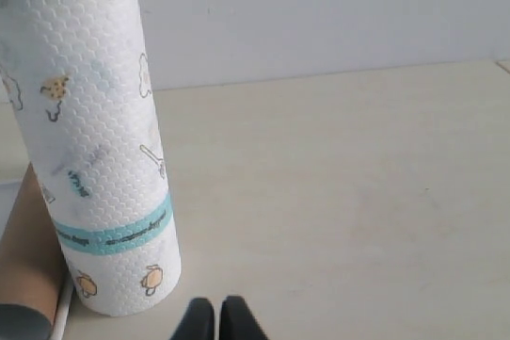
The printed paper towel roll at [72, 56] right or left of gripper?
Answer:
Left.
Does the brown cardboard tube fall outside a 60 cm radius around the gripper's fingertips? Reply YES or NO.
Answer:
NO.
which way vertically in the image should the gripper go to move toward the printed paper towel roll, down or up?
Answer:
Up.
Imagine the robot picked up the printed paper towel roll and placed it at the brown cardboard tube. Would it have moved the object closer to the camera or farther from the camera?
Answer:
Farther.
